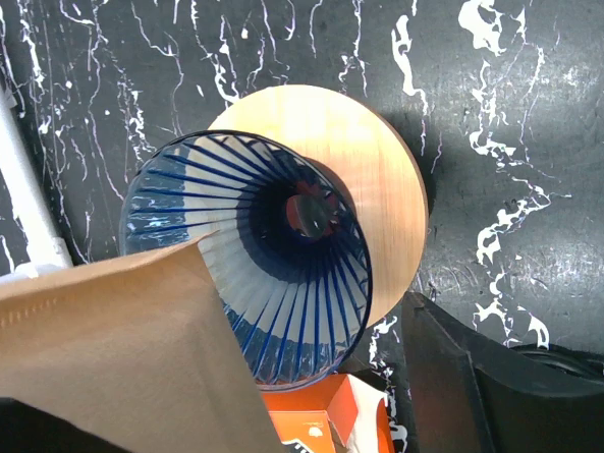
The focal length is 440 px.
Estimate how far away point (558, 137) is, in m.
0.287
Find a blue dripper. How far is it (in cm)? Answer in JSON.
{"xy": [256, 276], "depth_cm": 21.4}
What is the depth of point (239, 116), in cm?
20.1
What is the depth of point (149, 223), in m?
0.168
